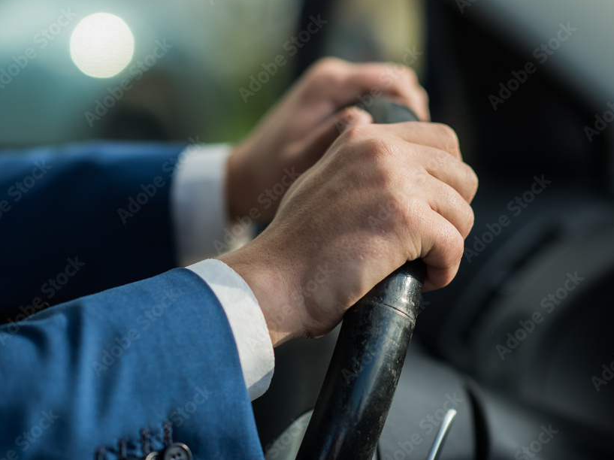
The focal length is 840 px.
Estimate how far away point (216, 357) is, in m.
0.452
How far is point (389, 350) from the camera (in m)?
0.437
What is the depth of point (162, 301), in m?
0.458
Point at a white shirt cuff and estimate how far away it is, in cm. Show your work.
Position in the image: (242, 322)
Opposite edges: (215, 261), (267, 387)
Apparent size = √((267 - 215)² + (387 - 261)²) = 136 px
Real size ≈ 7.5 cm
Depth = focal length · real size / apparent size = 840 · 7.5 / 136 = 46.3 cm
